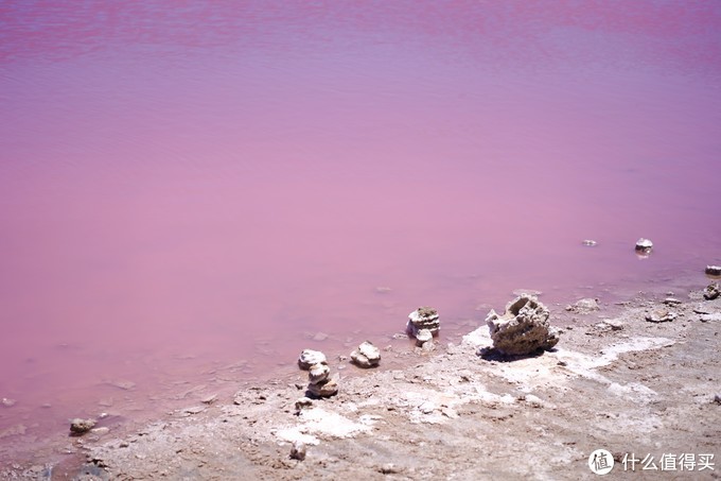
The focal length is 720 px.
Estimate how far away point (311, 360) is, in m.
5.27
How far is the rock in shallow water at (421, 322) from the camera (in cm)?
578.1
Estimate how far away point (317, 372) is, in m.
4.84
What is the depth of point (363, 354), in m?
5.38
